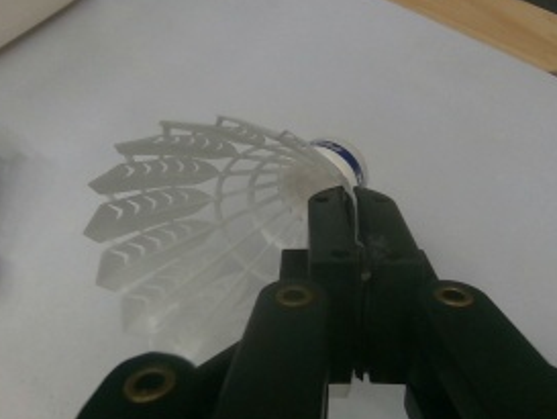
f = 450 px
I want to know how far pixel (321, 348) is from the camera. About 6.1 cm
What's the camera depth reading for pixel (260, 82)? About 26.6 cm
delta depth pixel (331, 15) vs pixel (80, 303)? About 9.7 cm
